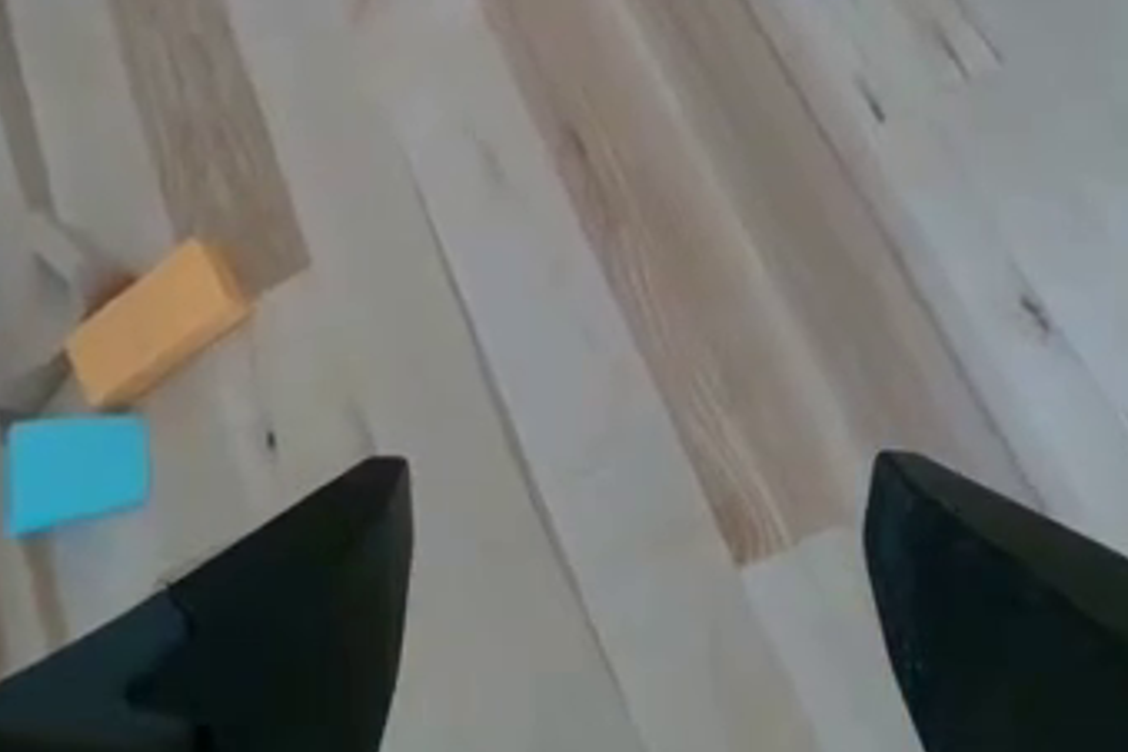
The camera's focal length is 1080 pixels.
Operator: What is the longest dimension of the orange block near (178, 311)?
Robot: around 65mm
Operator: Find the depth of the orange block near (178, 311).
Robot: around 357mm
